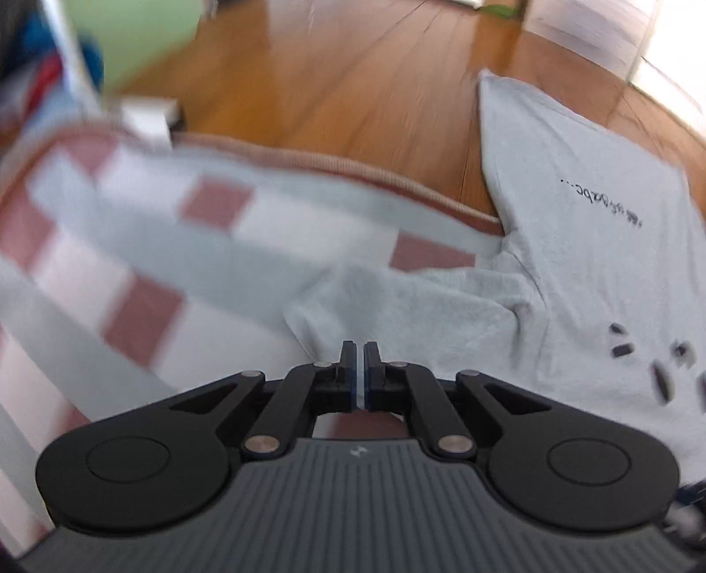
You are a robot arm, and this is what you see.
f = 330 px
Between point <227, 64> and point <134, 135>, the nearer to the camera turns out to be point <134, 135>.
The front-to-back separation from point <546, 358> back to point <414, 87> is 21.2 centimetres.
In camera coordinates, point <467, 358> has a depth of 23.6 centimetres.
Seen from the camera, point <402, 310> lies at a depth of 25.4 centimetres.
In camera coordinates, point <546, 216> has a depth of 32.7 centimetres.
